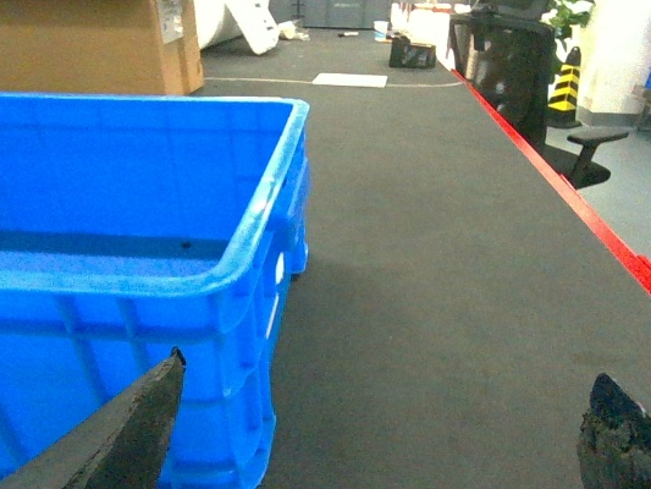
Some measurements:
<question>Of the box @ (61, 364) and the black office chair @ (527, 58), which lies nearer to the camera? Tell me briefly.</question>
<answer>The box, I think.</answer>
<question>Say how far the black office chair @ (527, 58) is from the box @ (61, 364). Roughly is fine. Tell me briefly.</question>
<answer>About 1.63 m.</answer>
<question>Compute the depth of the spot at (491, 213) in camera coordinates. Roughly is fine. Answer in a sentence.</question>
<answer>It's 0.68 m away.</answer>
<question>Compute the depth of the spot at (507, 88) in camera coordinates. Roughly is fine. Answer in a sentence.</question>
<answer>The spot at (507, 88) sits about 1.61 m away.</answer>
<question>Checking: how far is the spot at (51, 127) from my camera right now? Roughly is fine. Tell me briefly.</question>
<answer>Approximately 0.50 m.</answer>
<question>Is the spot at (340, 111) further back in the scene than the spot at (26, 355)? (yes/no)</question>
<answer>Yes.</answer>
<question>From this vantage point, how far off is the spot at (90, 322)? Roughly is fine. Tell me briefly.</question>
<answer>Roughly 0.22 m from the viewpoint.</answer>
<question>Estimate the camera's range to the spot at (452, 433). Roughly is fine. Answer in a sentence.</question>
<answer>The spot at (452, 433) sits about 0.34 m away.</answer>
